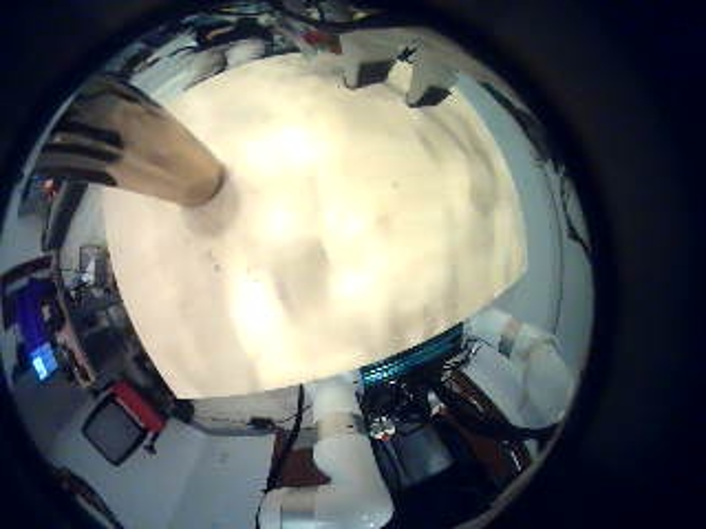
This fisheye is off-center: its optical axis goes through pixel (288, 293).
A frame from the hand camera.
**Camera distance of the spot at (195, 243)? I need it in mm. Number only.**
259

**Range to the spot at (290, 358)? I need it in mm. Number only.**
303

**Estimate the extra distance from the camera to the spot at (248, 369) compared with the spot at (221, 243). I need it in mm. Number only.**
58

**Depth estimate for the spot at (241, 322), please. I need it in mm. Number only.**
290

